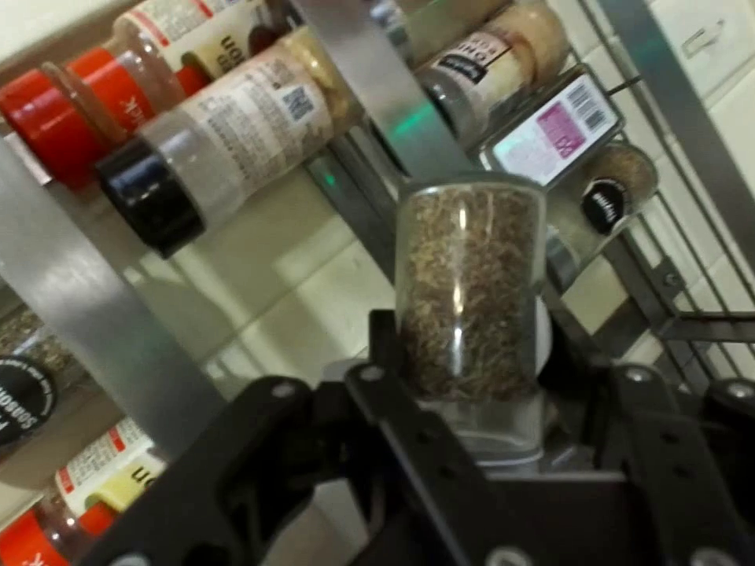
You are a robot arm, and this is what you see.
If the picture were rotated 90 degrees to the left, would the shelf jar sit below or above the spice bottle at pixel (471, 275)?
below
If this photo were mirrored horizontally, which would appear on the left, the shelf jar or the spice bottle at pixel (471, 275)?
the spice bottle
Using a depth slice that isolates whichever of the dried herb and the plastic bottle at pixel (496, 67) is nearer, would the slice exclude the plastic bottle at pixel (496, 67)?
yes
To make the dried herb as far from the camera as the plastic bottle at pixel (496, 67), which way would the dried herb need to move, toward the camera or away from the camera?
away from the camera
